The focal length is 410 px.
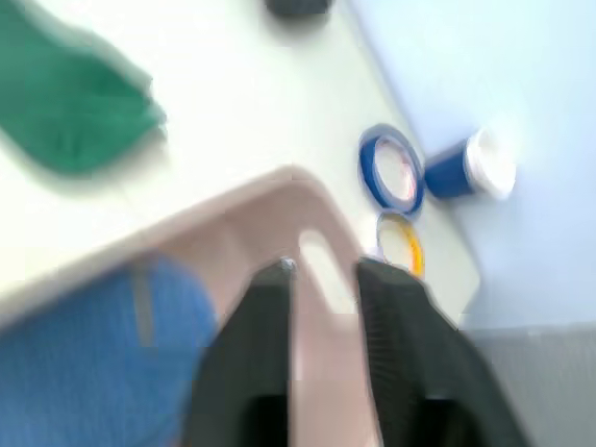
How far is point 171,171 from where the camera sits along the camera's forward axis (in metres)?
0.301

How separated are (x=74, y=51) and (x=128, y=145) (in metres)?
0.073

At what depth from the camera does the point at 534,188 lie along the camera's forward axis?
54.4cm

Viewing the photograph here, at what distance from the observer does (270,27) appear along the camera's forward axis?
42.7 cm

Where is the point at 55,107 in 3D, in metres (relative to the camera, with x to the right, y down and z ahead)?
(-0.156, -0.075, 0.261)

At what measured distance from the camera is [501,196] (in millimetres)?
522

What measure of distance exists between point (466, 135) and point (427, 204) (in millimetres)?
115

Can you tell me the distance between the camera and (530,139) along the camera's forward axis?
0.523 meters

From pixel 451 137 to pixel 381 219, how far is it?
0.205m

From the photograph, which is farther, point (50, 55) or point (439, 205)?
point (439, 205)

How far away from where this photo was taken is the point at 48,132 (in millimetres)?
254

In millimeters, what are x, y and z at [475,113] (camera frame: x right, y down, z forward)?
(238, -148, 552)

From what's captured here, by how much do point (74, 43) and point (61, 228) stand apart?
13.4 cm

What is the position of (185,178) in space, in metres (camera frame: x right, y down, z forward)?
(-0.084, -0.033, 0.307)

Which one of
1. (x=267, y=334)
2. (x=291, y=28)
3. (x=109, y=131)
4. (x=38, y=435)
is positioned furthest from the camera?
(x=291, y=28)

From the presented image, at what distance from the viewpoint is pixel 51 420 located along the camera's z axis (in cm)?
20.2

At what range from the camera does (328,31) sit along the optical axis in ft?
1.648

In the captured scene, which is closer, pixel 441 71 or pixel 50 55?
pixel 50 55

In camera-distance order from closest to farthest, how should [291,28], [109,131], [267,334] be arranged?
[267,334] < [109,131] < [291,28]

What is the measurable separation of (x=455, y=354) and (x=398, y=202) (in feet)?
1.476

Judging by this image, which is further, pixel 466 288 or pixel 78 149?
pixel 466 288

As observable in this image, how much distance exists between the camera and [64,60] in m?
0.272

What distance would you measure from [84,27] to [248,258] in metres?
0.205
